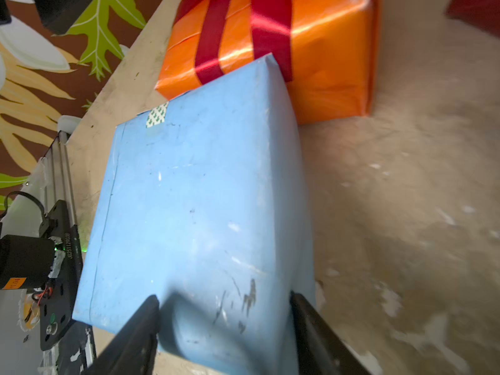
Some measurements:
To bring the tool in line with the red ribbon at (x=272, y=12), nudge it right.
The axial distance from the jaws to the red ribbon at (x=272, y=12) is eight centimetres.
